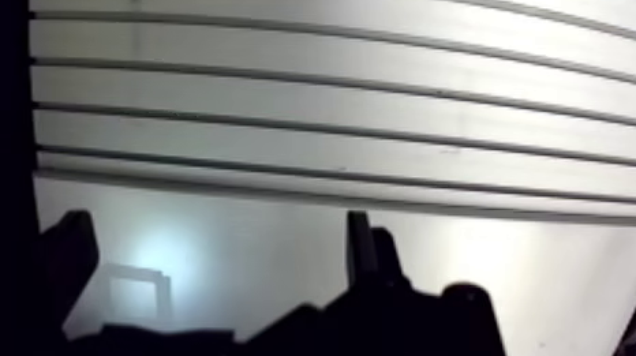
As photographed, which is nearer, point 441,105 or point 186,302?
point 441,105

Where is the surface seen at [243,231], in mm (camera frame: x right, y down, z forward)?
(-81, 58, 567)

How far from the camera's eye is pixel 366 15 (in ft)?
1.60

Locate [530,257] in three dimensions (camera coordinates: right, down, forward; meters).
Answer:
(0.257, 0.097, 0.592)

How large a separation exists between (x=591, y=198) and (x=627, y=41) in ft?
0.64

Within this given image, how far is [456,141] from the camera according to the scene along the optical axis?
545 millimetres

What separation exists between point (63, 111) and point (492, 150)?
1.535ft

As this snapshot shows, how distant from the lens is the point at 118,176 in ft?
1.79

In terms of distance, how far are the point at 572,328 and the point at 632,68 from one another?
14.04 inches

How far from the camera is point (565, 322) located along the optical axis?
0.64 meters

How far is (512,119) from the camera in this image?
533mm

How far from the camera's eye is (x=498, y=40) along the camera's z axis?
0.50 meters

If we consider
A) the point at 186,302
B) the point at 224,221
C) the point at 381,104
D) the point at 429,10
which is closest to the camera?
the point at 429,10

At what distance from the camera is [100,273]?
58.7cm

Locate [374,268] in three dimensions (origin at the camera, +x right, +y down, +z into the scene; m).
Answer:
(0.015, 0.023, 0.134)

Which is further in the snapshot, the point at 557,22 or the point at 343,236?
the point at 343,236

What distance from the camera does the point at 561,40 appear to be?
1.631ft

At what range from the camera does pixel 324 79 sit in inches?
20.33

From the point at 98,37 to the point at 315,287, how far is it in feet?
1.20

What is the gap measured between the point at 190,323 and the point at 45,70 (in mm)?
346

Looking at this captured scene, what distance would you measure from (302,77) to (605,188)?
0.39 meters

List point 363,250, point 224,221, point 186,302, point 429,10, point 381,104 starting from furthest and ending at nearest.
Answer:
1. point 186,302
2. point 224,221
3. point 381,104
4. point 429,10
5. point 363,250
